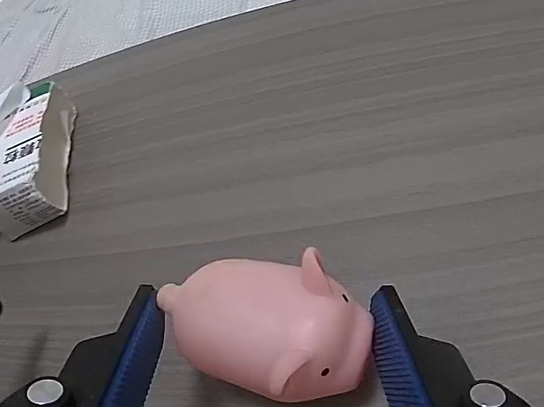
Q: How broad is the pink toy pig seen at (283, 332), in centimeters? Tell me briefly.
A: Width-wise, the pink toy pig seen at (283, 332) comes in at 4.5 centimeters.
